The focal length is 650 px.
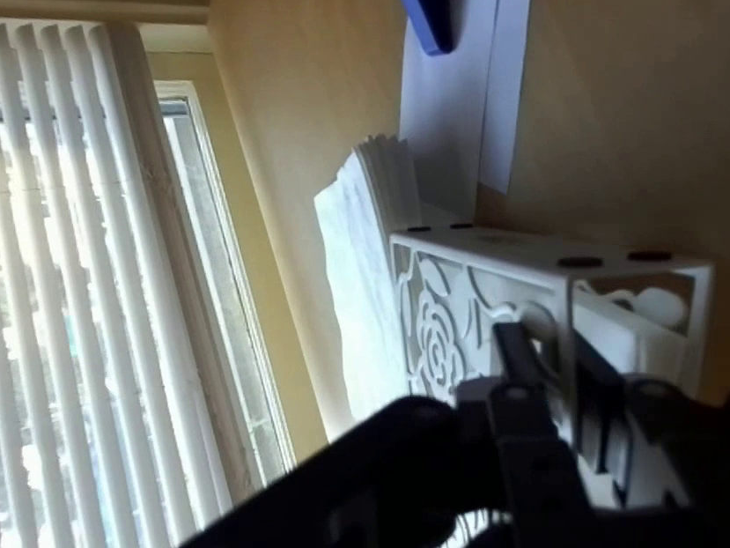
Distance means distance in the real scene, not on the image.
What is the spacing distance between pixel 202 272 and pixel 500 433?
501 mm

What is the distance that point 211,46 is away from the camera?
25.59 inches

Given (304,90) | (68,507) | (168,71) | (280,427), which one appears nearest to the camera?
(304,90)

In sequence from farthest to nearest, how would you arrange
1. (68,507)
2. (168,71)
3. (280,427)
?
(168,71) > (280,427) > (68,507)

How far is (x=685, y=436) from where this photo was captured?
0.10 m

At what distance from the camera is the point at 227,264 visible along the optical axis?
625 millimetres

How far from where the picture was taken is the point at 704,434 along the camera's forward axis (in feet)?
0.33

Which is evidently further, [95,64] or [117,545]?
[95,64]

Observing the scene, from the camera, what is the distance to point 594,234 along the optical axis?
23.5cm

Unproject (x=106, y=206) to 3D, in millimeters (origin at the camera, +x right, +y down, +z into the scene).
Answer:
(-222, -58, 584)

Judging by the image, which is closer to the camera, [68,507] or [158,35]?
[68,507]

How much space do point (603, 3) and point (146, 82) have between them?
507mm

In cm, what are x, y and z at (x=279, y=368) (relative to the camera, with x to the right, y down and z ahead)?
(-7.8, 8.8, 60.7)

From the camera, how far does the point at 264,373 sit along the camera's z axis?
2.011 feet

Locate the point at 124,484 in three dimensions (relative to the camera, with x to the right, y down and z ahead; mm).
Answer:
(-183, 161, 512)

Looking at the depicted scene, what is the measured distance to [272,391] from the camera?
1.990ft

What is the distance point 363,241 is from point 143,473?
306 millimetres

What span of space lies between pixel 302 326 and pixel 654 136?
0.39 metres

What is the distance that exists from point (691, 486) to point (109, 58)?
64.4 centimetres

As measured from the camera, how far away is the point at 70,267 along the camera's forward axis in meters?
0.56

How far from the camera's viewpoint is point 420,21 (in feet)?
0.96

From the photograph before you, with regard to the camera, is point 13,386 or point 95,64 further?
point 95,64

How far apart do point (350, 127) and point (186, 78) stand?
32.6 centimetres
